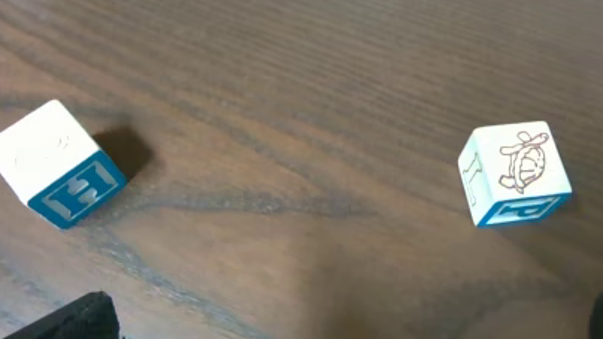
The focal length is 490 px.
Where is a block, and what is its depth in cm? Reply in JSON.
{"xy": [63, 176], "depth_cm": 16.7}
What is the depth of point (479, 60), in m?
0.234
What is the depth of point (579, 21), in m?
0.248
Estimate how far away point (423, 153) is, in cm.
20.9
